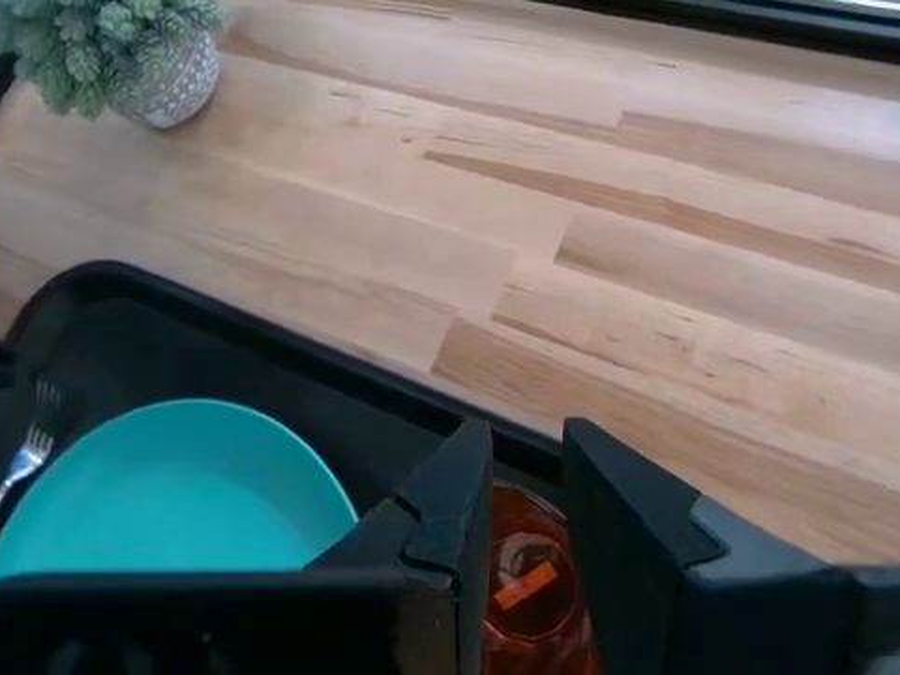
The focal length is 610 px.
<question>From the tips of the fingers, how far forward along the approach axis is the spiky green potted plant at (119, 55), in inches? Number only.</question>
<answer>12.8</answer>
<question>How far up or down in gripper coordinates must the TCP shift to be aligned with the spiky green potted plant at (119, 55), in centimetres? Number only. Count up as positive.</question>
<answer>8.9</answer>
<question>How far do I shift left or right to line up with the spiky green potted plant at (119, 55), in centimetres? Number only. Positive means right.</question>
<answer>-23.7</answer>
